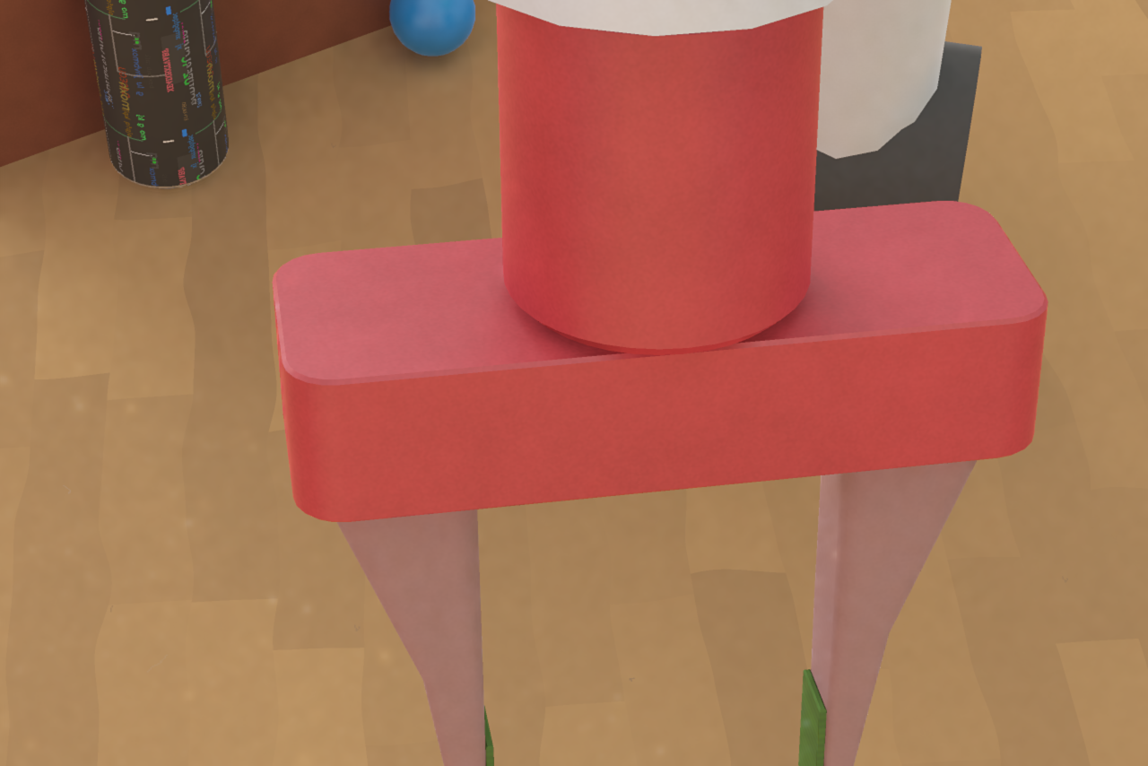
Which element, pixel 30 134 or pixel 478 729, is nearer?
pixel 478 729

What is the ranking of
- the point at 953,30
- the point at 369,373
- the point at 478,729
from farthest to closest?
the point at 953,30, the point at 478,729, the point at 369,373

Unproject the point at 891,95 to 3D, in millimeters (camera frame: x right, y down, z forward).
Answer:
(118, -107, 921)

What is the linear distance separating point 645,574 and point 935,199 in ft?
0.593

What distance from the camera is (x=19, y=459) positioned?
3.239 feet

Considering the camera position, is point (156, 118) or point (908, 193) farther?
point (156, 118)

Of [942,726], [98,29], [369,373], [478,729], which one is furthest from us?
[98,29]

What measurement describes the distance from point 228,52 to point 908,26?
0.365m

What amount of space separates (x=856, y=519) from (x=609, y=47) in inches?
4.72

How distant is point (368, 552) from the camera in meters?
0.459

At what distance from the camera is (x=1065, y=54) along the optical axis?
3.833 feet

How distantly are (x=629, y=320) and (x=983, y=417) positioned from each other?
0.072m

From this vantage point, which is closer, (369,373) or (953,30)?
(369,373)

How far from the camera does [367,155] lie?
3.650 feet

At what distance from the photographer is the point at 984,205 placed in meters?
1.097

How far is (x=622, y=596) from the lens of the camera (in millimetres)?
946

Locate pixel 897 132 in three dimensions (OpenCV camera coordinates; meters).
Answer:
(0.122, -0.095, 0.940)

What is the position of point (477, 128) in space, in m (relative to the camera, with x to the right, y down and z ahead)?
(-0.044, -0.115, 1.126)

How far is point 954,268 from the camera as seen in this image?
45.6 centimetres

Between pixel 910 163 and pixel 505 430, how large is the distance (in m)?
0.533

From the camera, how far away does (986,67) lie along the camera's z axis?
45.70 inches

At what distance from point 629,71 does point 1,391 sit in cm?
66.0

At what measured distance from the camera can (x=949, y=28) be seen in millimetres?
1180
